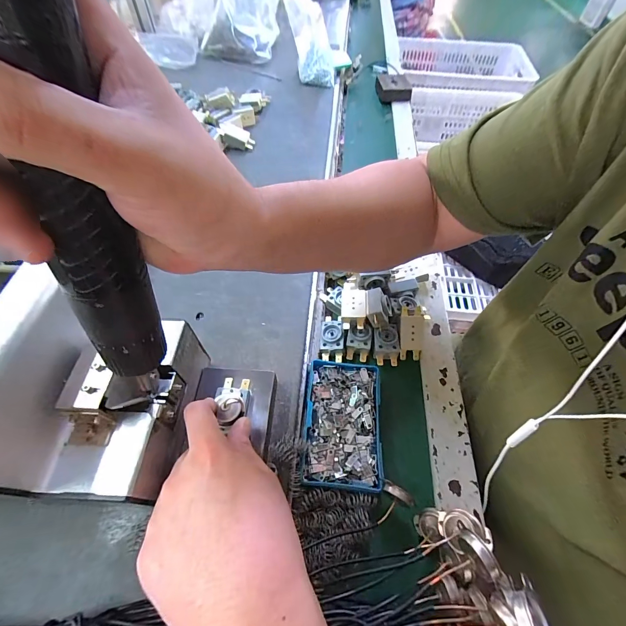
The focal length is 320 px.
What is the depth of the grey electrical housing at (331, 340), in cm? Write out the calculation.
Edges: (330, 319), (328, 361)
True span ≈ 4.7 cm
Span in the image = √((330 − 328)² + (361 − 319)²) = 42 px
Distance from the camera = focal length × true span / span in the image = 320 × 4.7 / 42 = 35.8 cm
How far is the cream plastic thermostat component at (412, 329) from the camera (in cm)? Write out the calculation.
Edges: (417, 305), (414, 360)
True span ≈ 6.2 cm
Span in the image = √((417 − 414)² + (360 − 305)²) = 55 px
Distance from the camera = focal length × true span / span in the image = 320 × 6.2 / 55 = 36.1 cm
